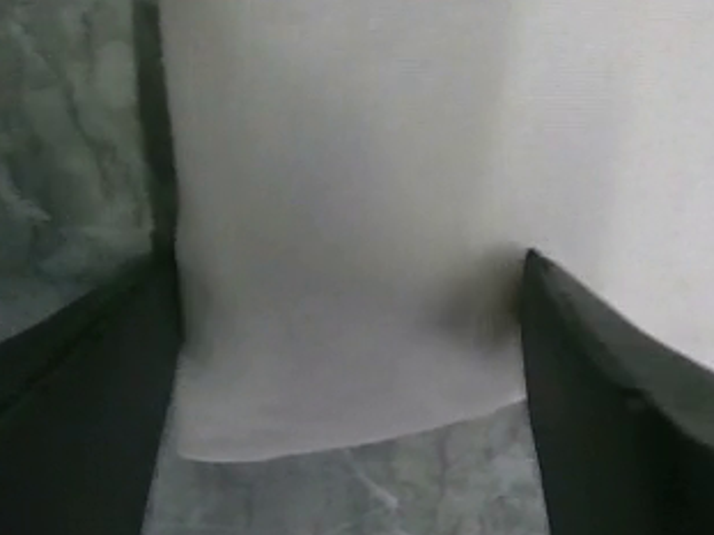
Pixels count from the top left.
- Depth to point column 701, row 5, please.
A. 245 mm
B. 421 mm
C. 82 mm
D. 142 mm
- D
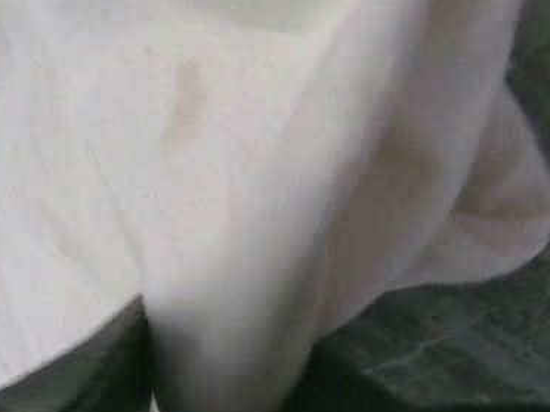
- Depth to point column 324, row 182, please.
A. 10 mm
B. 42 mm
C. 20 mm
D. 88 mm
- D
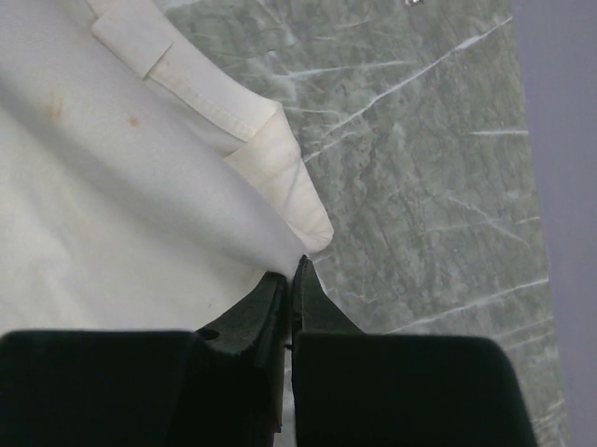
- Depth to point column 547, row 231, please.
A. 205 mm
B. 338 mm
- B
